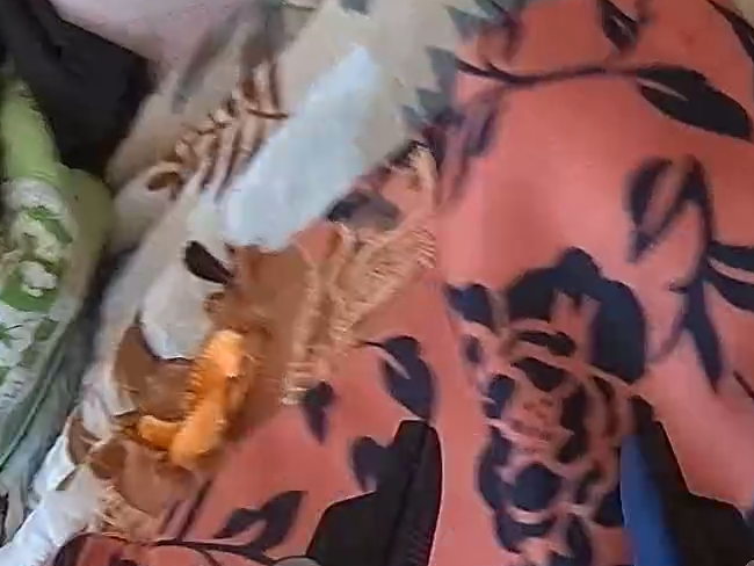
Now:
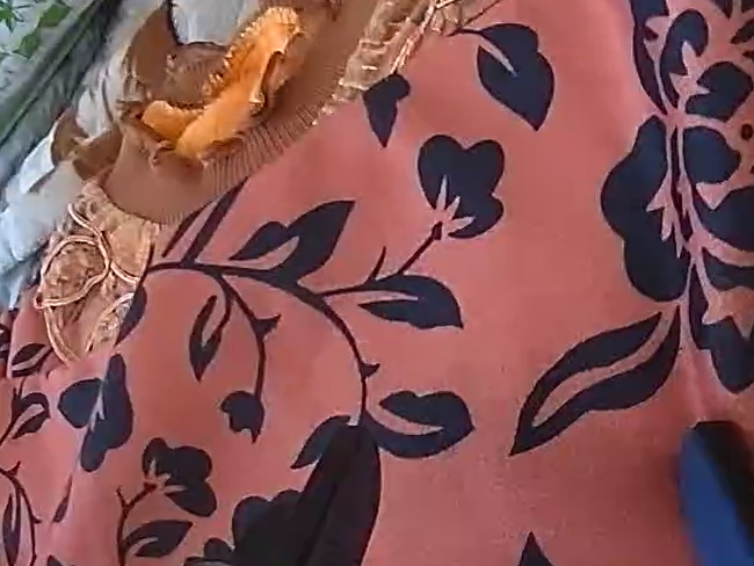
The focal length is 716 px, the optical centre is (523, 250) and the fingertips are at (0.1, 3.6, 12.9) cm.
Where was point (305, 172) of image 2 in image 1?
[262, 468]
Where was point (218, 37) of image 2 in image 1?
[185, 352]
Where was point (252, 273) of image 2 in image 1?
[230, 548]
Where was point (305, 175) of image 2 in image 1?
[263, 471]
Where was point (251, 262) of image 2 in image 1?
[228, 540]
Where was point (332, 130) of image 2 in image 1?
[279, 434]
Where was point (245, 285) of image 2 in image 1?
[226, 558]
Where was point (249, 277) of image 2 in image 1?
[228, 552]
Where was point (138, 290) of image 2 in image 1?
[145, 563]
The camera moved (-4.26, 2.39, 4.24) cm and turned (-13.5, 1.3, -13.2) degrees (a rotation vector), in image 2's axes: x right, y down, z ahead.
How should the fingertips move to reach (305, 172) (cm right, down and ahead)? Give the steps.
Same point in image 1: (262, 468)
Lens distortion: too large to triangulate
Depth ≈ 17.9 cm
Right of the camera ≈ -5.7 cm
Down from the camera ≈ -2.0 cm
From the fingertips = (right, down, depth) − fingertips = (-5.7, -2.0, 17.9) − (0.1, 3.6, 12.9) = (-5.8, -5.6, 5.0) cm
Is that point where the fingertips would close? no
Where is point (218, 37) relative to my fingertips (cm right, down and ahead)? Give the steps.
Same point in image 1: (185, 352)
Lens distortion: too large to triangulate
Depth ≈ 27.8 cm
Right of the camera ≈ -13.1 cm
Down from the camera ≈ -9.1 cm
From the fingertips = (right, down, depth) − fingertips = (-13.1, -9.1, 27.8) − (0.1, 3.6, 12.9) = (-13.2, -12.7, 14.9) cm
Is that point where the fingertips would close? no
